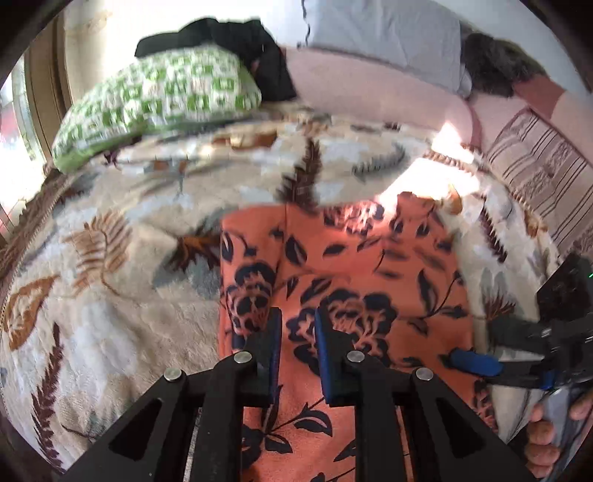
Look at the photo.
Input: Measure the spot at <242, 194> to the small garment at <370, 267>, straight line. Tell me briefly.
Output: Approximately 20.3 cm.
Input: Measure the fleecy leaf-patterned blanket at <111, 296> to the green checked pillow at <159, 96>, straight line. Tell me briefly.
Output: Approximately 37.4 cm.
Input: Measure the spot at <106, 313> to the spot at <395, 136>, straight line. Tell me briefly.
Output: Approximately 65.0 cm.
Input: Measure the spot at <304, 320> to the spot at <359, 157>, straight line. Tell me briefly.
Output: Approximately 35.9 cm.
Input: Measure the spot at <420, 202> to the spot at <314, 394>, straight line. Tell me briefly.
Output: Approximately 23.2 cm.
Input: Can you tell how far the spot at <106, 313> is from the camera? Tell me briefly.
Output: About 15.6 cm from the camera.
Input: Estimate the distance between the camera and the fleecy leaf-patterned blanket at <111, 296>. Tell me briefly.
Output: The depth is 16.8 cm.
